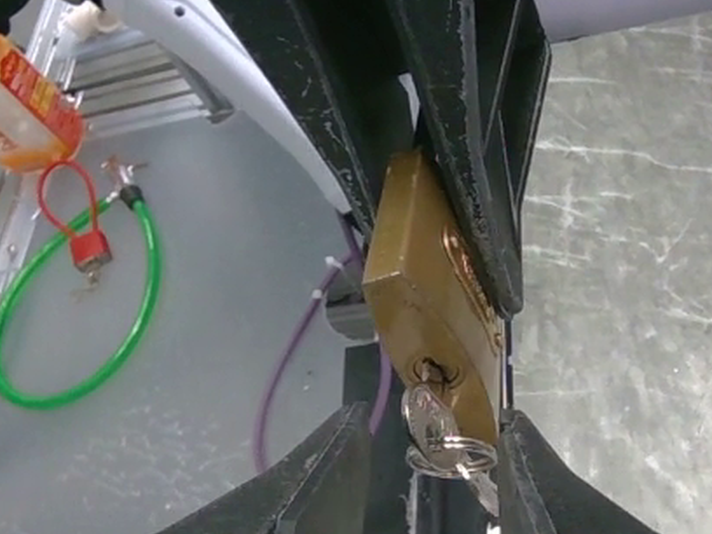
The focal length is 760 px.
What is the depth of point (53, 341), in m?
0.715
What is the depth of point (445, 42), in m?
0.158
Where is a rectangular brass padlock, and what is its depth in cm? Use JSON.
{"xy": [437, 320], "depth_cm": 15.1}
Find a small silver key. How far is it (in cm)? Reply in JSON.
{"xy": [447, 456], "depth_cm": 16.0}
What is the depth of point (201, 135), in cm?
79.6
